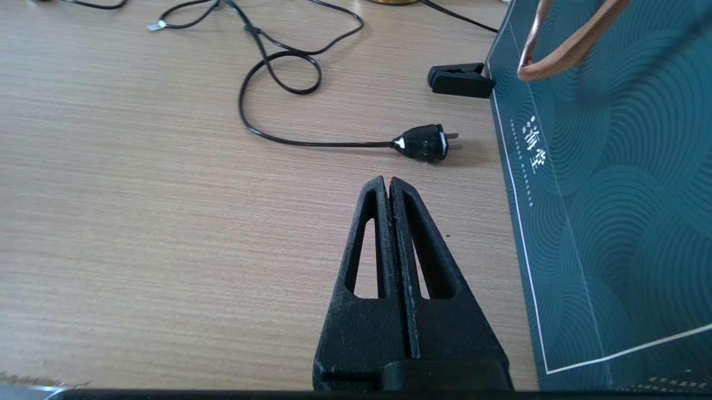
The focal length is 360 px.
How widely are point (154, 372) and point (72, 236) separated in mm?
104

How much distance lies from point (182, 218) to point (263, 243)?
5.6 centimetres

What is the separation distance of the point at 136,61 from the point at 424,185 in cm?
26.3

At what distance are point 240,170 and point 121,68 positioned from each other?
0.515 ft

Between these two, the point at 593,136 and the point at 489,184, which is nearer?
the point at 593,136

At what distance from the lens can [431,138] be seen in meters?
0.243

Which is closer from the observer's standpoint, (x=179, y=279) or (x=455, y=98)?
(x=179, y=279)

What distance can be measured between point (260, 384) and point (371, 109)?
0.197 m

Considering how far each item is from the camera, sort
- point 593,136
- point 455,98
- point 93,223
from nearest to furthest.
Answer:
point 593,136 → point 93,223 → point 455,98

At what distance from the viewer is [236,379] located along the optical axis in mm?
183

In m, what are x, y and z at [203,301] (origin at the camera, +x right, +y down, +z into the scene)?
(-0.087, 0.056, 0.202)

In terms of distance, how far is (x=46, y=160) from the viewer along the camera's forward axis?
24.7 cm

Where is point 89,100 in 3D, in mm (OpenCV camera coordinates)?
(-208, -78, 276)

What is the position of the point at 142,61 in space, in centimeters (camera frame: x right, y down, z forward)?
(-18.3, -11.9, 30.2)

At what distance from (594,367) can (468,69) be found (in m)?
0.220

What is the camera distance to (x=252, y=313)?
7.86 inches

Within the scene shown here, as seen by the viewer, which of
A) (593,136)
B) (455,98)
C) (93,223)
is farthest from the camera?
(455,98)

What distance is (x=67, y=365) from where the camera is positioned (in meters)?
0.184

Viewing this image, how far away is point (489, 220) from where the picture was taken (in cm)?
23.4

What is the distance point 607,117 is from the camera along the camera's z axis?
164 millimetres

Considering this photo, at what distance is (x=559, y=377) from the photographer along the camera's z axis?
177 millimetres

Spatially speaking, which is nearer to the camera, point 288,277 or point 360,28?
point 288,277

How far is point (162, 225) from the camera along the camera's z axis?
22.5 centimetres
